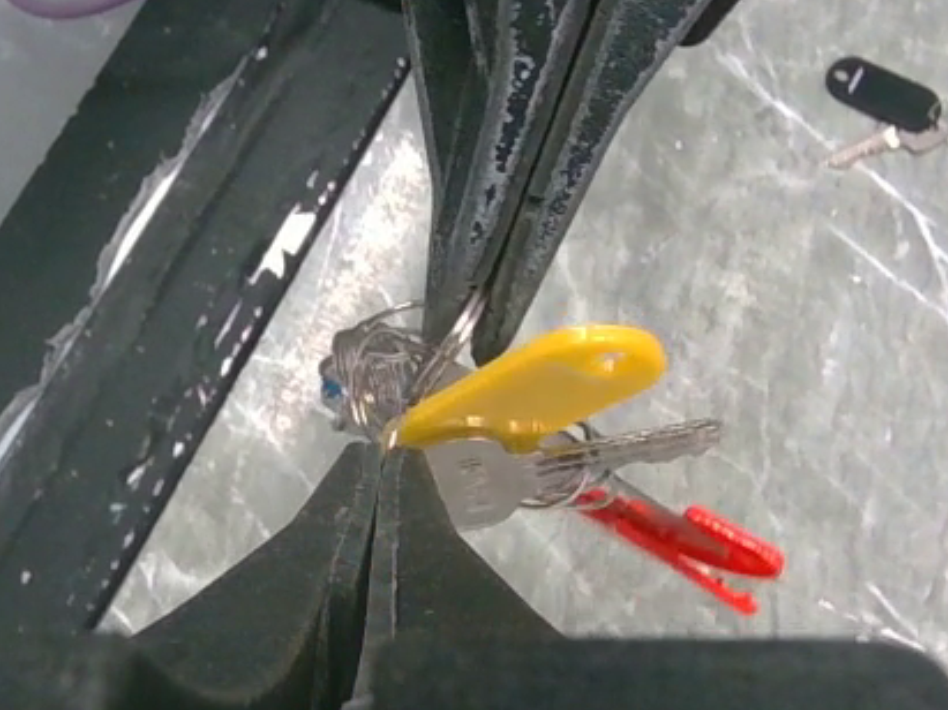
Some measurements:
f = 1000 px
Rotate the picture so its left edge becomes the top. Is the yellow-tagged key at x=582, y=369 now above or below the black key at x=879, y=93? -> Above.
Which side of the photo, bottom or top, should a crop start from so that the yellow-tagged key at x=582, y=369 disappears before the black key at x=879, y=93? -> Bottom.
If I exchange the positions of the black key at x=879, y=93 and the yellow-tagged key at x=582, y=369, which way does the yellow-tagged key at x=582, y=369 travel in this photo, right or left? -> Right.
